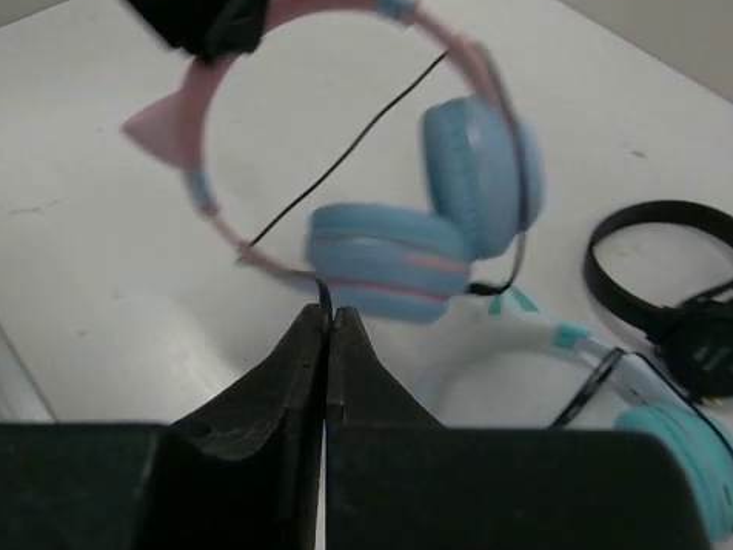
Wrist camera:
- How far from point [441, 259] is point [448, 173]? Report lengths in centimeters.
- 4.5 cm.
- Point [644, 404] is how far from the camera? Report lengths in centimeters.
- 42.6 cm.
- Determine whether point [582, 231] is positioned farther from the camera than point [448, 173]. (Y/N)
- Y.
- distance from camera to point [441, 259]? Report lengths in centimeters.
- 30.5 cm.
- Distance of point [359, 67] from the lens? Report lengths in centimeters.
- 63.8 cm.
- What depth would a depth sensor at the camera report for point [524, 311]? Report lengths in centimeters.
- 46.1 cm.
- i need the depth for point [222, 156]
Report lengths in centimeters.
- 56.0 cm.
